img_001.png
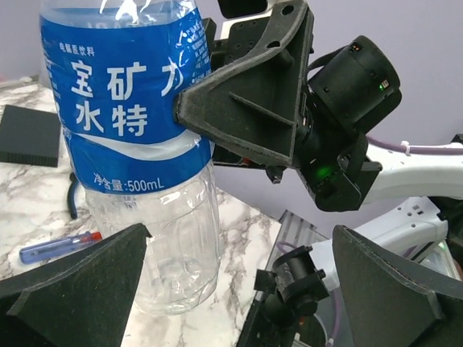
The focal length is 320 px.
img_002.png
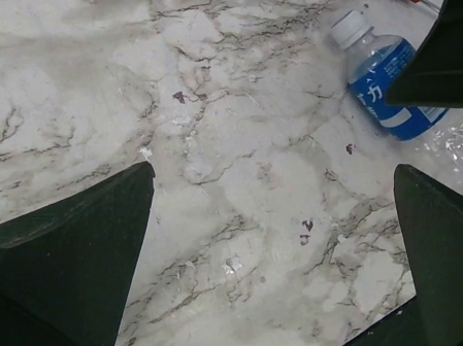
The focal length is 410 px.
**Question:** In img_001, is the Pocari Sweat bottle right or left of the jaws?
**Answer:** Left.

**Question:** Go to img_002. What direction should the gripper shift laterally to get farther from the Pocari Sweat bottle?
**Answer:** Left.

